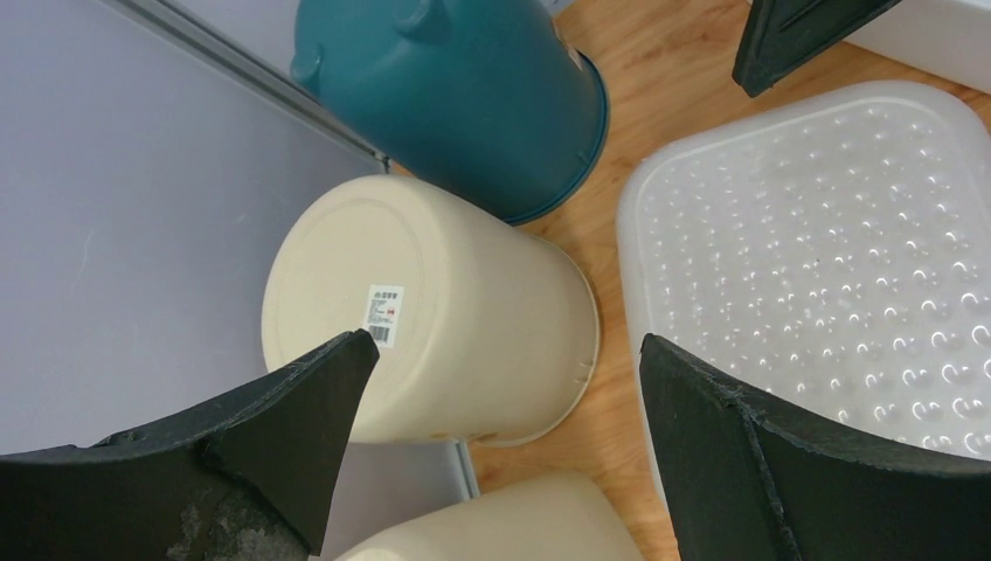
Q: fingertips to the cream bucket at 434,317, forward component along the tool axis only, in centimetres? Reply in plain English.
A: The approach depth from the fingertips to the cream bucket at 434,317 is about 10.9 centimetres.
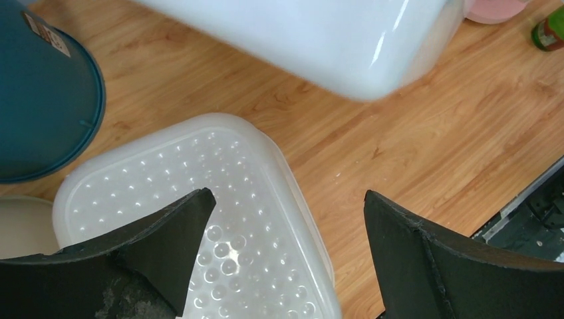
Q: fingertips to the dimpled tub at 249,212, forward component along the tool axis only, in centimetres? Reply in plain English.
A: The approach depth from the fingertips to the dimpled tub at 249,212 is about 6.3 centimetres.
